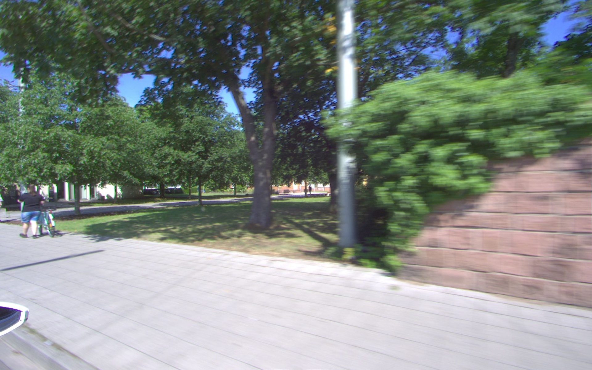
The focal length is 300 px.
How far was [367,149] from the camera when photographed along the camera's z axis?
4.02 m

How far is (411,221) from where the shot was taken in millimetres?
3898

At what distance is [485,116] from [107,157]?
1736 cm

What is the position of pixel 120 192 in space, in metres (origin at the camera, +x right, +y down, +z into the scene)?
(-21.68, 0.26, 37.22)

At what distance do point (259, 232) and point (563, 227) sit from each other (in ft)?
22.1

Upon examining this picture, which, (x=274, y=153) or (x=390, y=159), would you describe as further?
(x=274, y=153)

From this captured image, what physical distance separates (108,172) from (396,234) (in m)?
17.2

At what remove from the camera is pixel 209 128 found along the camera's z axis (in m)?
22.3

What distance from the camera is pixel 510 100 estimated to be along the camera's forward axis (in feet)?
10.3

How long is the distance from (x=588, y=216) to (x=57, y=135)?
57.1ft

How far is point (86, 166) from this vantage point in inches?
602

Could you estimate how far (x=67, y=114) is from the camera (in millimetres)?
17426

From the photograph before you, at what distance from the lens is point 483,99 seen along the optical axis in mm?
3359

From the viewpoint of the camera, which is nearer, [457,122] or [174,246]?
[457,122]

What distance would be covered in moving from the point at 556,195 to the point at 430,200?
3.95 feet

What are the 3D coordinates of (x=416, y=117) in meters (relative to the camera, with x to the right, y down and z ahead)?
(1.39, -0.81, 3.49)

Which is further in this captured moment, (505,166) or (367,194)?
(367,194)

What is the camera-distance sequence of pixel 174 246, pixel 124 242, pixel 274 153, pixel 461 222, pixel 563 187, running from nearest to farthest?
pixel 563 187 → pixel 461 222 → pixel 174 246 → pixel 124 242 → pixel 274 153

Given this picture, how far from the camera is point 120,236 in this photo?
8.65m

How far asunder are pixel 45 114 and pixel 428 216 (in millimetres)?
17934

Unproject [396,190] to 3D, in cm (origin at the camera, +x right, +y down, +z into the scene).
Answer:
(129, 0, 392)

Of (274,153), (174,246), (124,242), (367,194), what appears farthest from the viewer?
(274,153)

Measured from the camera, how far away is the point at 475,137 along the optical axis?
3408mm
